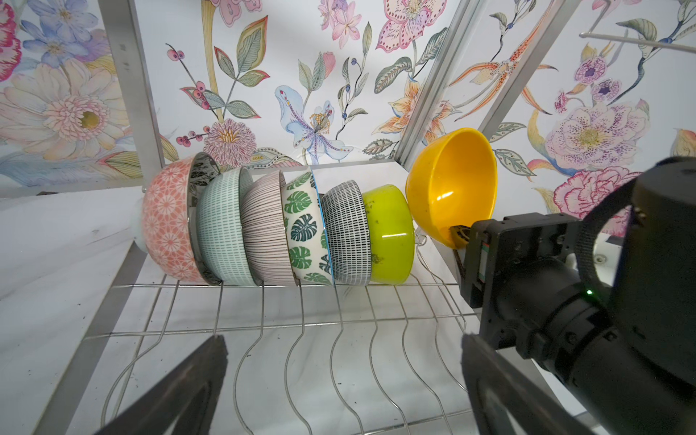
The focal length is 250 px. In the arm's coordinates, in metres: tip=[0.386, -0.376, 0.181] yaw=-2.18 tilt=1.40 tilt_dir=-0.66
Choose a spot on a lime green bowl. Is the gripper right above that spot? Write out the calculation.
Lime green bowl: at (392, 242)
Spot straight below the gripper: below the picture
Offset right in the picture ≈ 0.068 m
Offset up in the picture ≈ 0.132 m
Picture right, in the arm's axes = (cos(yaw), sin(yaw)) = (cos(-2.18), sin(-2.18)) = (-0.572, -0.820)
Picture up, in the arm's axes = (-sin(yaw), cos(yaw)) = (0.820, -0.572)
Move = offset right · picture right + offset up · picture up = 0.068 · (-0.572, -0.820) + 0.132 · (0.820, -0.572) = (0.069, -0.131) m
Goal = tip + move = (0.386, -0.376) + (0.069, -0.131) = (0.455, -0.507) m
Distance to move = √(0.069² + (-0.131)²) = 0.148 m
Lined up (within 0.02 m)? 0.148 ≥ 0.02, so no
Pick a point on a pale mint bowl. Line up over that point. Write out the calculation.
Pale mint bowl: at (218, 221)
Spot straight below the gripper: below the picture
Offset right in the picture ≈ -0.086 m
Offset up in the picture ≈ 0.108 m
Picture right, in the arm's axes = (cos(yaw), sin(yaw)) = (cos(-2.18), sin(-2.18)) = (-0.572, -0.820)
Picture up, in the arm's axes = (-sin(yaw), cos(yaw)) = (0.820, -0.572)
Move = offset right · picture right + offset up · picture up = -0.086 · (-0.572, -0.820) + 0.108 · (0.820, -0.572) = (0.138, 0.009) m
Goal = tip + move = (0.386, -0.376) + (0.138, 0.009) = (0.524, -0.367) m
Distance to move = √(0.138² + 0.009²) = 0.138 m
Lined up to begin with (within 0.02 m)? 0.138 ≥ 0.02, so no
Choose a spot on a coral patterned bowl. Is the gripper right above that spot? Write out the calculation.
Coral patterned bowl: at (172, 195)
Spot straight below the gripper: below the picture
Offset right in the picture ≈ -0.120 m
Offset up in the picture ≈ 0.109 m
Picture right, in the arm's axes = (cos(yaw), sin(yaw)) = (cos(-2.18), sin(-2.18)) = (-0.572, -0.820)
Picture up, in the arm's axes = (-sin(yaw), cos(yaw)) = (0.820, -0.572)
Move = offset right · picture right + offset up · picture up = -0.120 · (-0.572, -0.820) + 0.109 · (0.820, -0.572) = (0.158, 0.036) m
Goal = tip + move = (0.386, -0.376) + (0.158, 0.036) = (0.544, -0.340) m
Distance to move = √(0.158² + 0.036²) = 0.162 m
Lined up (within 0.02 m)? 0.162 ≥ 0.02, so no
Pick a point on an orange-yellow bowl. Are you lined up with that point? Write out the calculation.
Orange-yellow bowl: at (453, 177)
Spot straight below the gripper: below the picture
Offset right in the picture ≈ 0.136 m
Offset up in the picture ≈ 0.201 m
Picture right, in the arm's axes = (cos(yaw), sin(yaw)) = (cos(-2.18), sin(-2.18)) = (-0.572, -0.820)
Picture up, in the arm's axes = (-sin(yaw), cos(yaw)) = (0.820, -0.572)
Move = offset right · picture right + offset up · picture up = 0.136 · (-0.572, -0.820) + 0.201 · (0.820, -0.572) = (0.087, -0.226) m
Goal = tip + move = (0.386, -0.376) + (0.087, -0.226) = (0.473, -0.602) m
Distance to move = √(0.087² + (-0.226)²) = 0.242 m
Lined up (within 0.02 m)? 0.242 ≥ 0.02, so no
